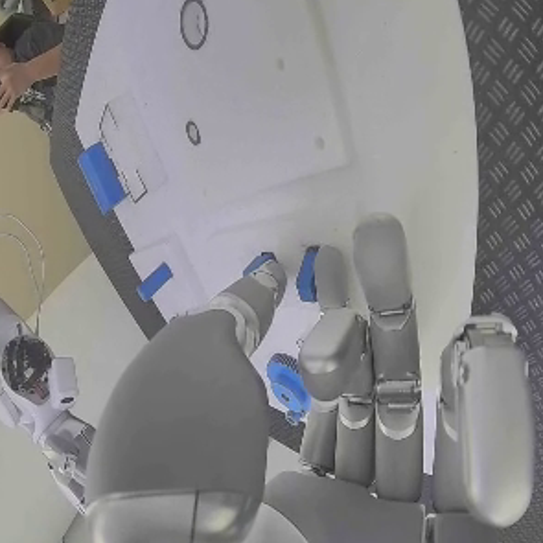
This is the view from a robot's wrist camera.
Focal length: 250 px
1. Which one is less deep in the scene, the surface at <150, 135> or the surface at <100, 378>?
surface at <150, 135>
2. Which one is less deep in the scene, the surface at <135, 339> or the surface at <245, 124>?
surface at <245, 124>
3. Which one is less deep in the scene, the surface at <265, 201> or the surface at <302, 159>?
surface at <302, 159>
4. What's the distance from my viewpoint to the surface at <81, 374> (centimetres)? No need to be exact.
106
